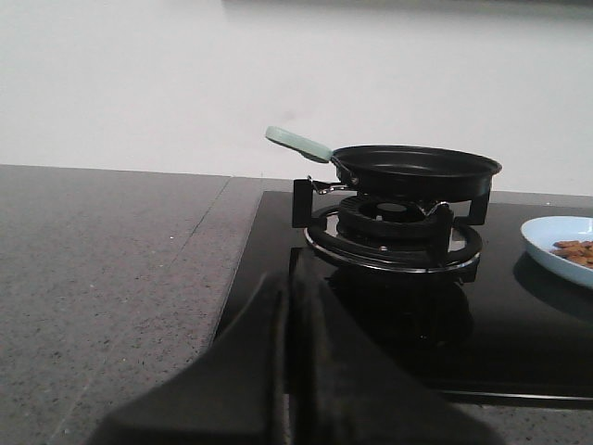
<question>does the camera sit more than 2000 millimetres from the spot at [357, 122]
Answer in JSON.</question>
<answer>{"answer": false}</answer>
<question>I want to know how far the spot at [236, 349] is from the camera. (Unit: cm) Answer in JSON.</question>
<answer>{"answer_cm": 7.9}</answer>
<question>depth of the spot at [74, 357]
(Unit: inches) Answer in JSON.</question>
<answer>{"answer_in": 10.9}</answer>
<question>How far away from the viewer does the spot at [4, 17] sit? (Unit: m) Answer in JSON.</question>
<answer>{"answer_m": 0.683}</answer>
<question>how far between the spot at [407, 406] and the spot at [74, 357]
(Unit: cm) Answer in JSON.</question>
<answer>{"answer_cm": 26.9}</answer>
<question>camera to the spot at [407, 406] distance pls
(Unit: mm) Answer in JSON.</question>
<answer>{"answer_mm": 62}</answer>
